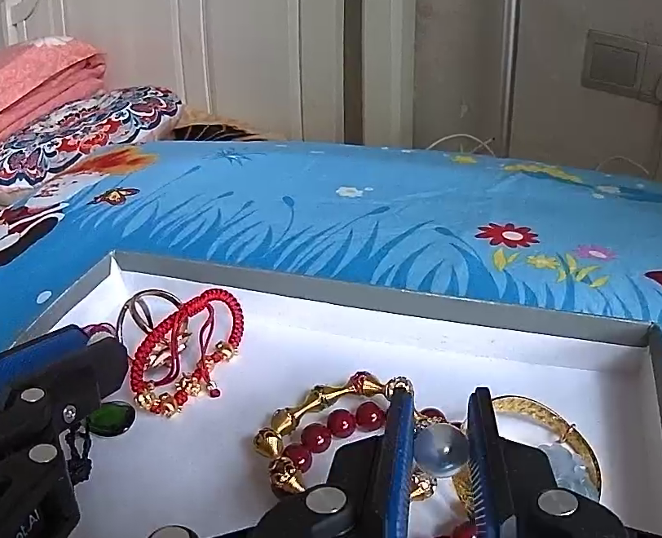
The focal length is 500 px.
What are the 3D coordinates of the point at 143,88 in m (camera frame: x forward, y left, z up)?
(0.823, 0.348, 0.318)

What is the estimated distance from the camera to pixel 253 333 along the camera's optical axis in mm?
246

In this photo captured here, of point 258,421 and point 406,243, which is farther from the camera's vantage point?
point 406,243

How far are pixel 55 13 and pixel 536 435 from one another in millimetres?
1583

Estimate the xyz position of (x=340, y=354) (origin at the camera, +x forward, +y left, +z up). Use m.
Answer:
(0.228, -0.004, -0.039)

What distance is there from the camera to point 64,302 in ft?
0.81

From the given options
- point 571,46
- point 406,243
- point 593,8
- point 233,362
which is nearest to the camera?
point 233,362

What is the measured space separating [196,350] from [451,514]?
0.14 meters

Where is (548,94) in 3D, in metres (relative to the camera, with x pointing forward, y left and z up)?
(0.665, -0.312, 0.264)

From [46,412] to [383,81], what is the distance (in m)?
0.72

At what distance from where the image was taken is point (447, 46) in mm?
717

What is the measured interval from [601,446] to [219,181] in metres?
0.35

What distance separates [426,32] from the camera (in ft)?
2.38

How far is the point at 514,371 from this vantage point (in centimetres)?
21.0

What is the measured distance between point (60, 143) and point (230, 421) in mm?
641

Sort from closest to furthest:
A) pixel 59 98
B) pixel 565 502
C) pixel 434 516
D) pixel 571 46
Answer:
pixel 565 502 → pixel 434 516 → pixel 571 46 → pixel 59 98

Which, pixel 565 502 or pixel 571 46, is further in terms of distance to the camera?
pixel 571 46

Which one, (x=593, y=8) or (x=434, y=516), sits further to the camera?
(x=593, y=8)

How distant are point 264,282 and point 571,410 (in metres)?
0.15

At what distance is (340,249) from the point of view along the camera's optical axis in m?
0.32

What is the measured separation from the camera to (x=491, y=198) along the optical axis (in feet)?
1.20

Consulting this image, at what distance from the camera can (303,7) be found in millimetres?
768

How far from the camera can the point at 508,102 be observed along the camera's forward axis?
629 mm
